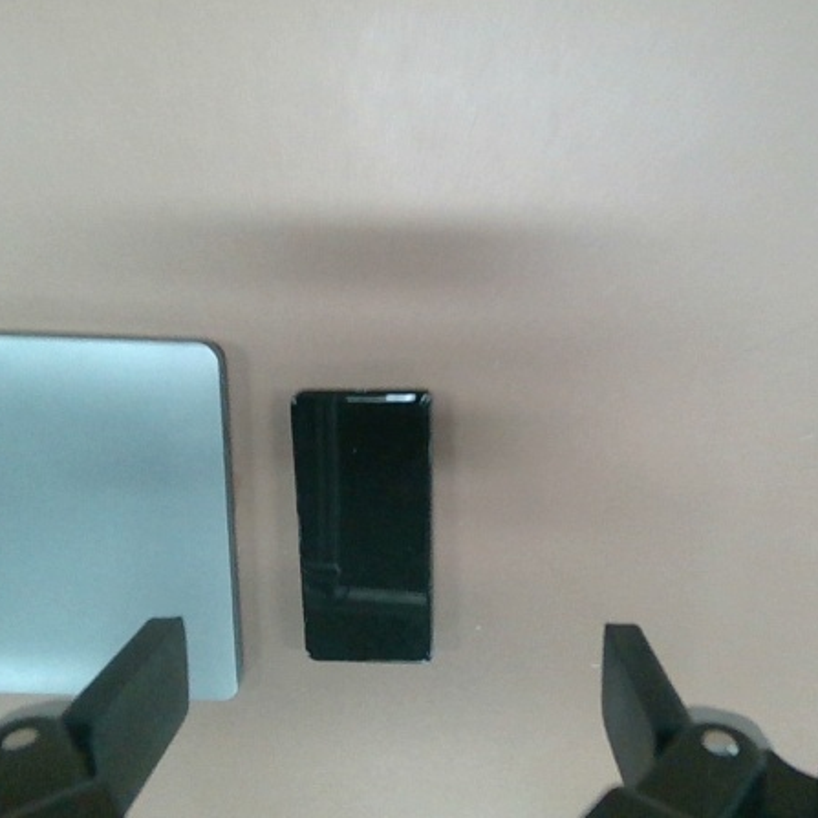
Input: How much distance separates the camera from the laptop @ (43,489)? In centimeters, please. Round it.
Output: 37
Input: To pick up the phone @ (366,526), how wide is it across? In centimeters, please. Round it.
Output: 7
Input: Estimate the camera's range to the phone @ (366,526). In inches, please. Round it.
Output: 15
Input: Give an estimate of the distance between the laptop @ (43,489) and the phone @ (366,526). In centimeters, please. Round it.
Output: 17
